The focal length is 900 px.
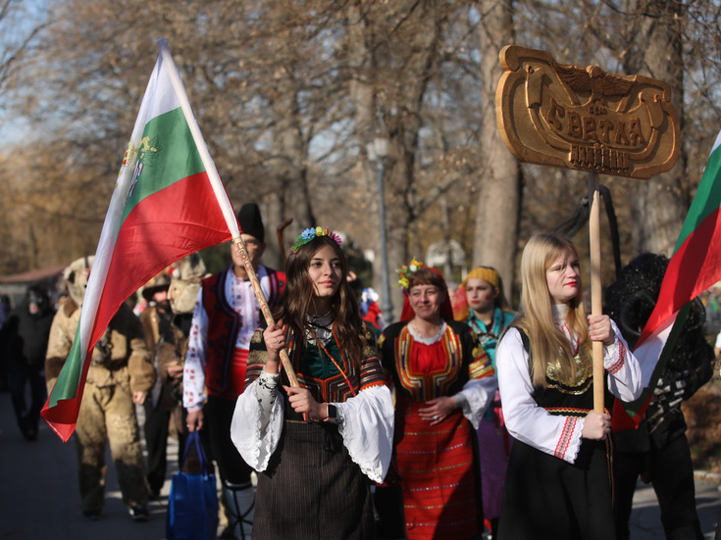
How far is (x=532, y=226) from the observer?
2483 cm

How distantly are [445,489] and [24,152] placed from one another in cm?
3163

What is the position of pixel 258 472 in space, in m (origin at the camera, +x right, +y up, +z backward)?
(-0.42, -0.83, -3.65)

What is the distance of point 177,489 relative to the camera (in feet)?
18.1

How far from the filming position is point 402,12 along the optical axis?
32.2 feet

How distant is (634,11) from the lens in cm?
745

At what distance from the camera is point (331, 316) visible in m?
3.88

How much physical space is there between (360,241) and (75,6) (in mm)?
33035

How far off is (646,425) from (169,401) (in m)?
3.98

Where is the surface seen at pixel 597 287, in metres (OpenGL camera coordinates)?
(0.88, -0.07, -3.35)

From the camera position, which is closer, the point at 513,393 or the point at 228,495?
the point at 513,393

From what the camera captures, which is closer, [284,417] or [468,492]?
[284,417]

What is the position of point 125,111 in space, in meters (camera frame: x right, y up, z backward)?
(-5.90, 3.98, -22.39)

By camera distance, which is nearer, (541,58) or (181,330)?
(541,58)

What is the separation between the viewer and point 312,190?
84.3ft

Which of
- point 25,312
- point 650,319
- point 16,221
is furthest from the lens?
point 16,221

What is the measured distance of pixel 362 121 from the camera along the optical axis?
15450mm

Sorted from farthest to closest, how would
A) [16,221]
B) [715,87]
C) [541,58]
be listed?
[16,221] → [715,87] → [541,58]

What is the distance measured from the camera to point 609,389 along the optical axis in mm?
3705

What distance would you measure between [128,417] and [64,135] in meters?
19.7

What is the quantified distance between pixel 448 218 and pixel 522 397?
1321 inches

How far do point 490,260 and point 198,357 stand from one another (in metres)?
6.42

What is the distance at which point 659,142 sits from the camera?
383cm
